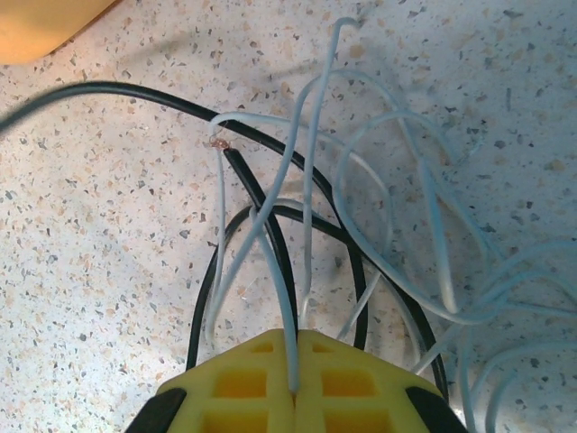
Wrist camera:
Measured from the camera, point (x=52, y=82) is 14.7cm away.
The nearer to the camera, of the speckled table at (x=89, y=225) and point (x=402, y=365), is point (x=402, y=365).
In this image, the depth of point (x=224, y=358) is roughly 7.5cm.
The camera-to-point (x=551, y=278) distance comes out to 9.1cm.
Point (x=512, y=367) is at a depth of 9.5cm.
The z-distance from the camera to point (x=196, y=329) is 12.5cm.
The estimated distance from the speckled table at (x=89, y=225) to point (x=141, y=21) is 8.2cm.
